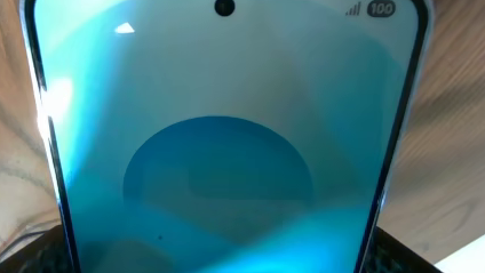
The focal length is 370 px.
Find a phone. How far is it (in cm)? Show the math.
Position in the image: (225, 78)
Endpoints: (46, 145), (396, 145)
Apparent span = 396 - 46 = 350 px
Physical span ≈ 7.1 cm
Depth = focal length * physical span / apparent span = 370 * 7.1 / 350 = 7.5 cm
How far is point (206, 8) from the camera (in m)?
0.064
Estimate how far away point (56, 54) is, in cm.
6.8
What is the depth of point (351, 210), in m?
0.081
